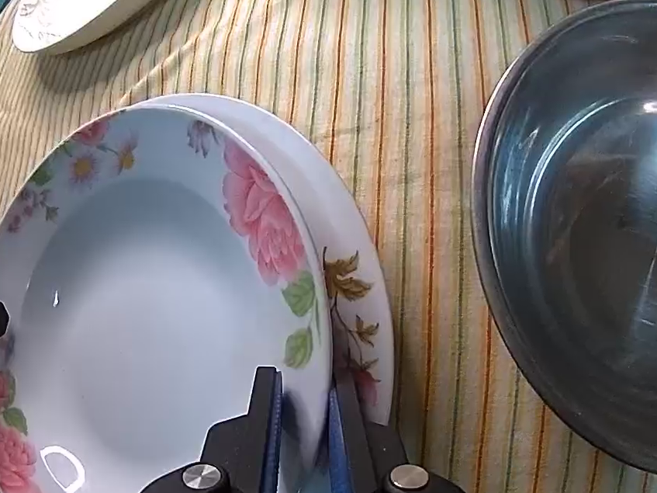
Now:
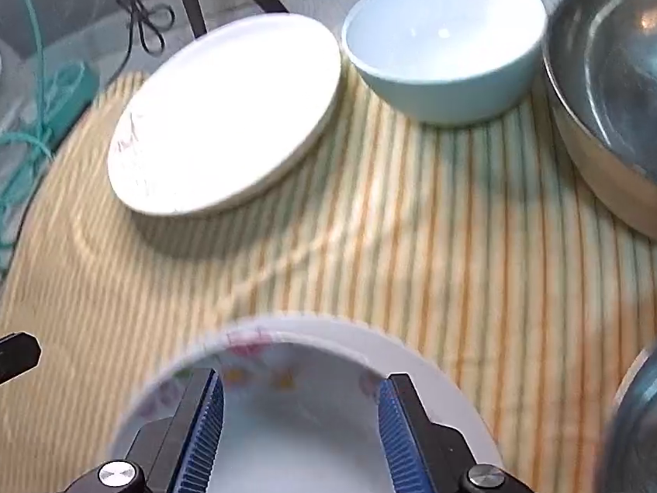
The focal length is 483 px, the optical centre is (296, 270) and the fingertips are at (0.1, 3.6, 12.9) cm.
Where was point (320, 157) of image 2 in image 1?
out of view
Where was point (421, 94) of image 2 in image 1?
out of view
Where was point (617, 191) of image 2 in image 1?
out of view
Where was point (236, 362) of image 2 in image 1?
[83, 151]
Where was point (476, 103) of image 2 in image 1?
out of view
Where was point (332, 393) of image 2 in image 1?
[171, 164]
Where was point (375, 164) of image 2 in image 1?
out of view
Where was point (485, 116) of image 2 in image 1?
out of view
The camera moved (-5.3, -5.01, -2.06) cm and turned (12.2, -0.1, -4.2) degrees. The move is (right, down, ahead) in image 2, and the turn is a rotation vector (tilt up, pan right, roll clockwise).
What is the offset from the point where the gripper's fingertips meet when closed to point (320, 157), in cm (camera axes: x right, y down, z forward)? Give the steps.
Match in image 1: out of view, so can't triangulate
Depth ≈ 26.8 cm
Right of the camera = (x - centre x) * depth / focal length = (320 - 296) * 26.8 / 483 = 1.3 cm
Down from the camera = (y - centre y) * depth / focal length = (157 - 270) * 26.8 / 483 = -6.3 cm
Offset = (right, down, depth) - fingertips = (1.3, -6.3, 26.8) - (0.1, 3.6, 12.9) = (1.2, -9.9, 13.9) cm
Would the fingertips close on that exact spot? no
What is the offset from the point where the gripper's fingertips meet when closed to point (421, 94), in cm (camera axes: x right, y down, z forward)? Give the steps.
Match in image 1: out of view, so can't triangulate
Depth ≈ 19.9 cm
Right of the camera ≈ 5.5 cm
Down from the camera ≈ -7.8 cm
Offset = (right, down, depth) - fingertips = (5.5, -7.8, 19.9) - (0.1, 3.6, 12.9) = (5.4, -11.4, 7.0) cm
Would the fingertips close on that exact spot? no
